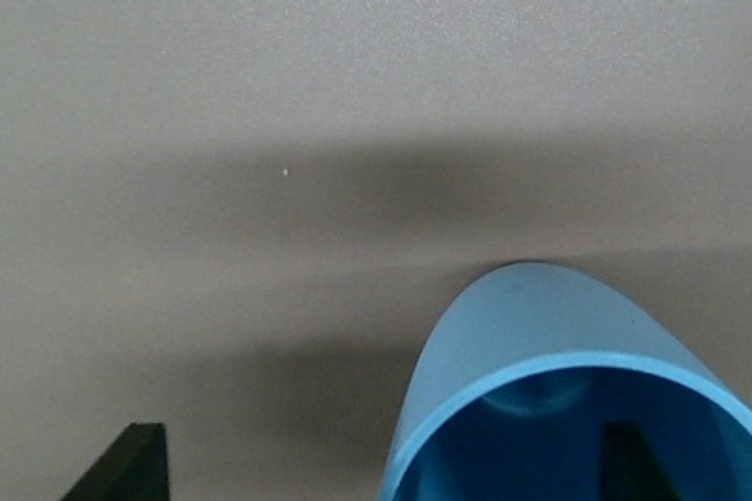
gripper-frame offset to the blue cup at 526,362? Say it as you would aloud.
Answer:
Right twenty-eight millimetres, up twenty-seven millimetres, back twenty-five millimetres
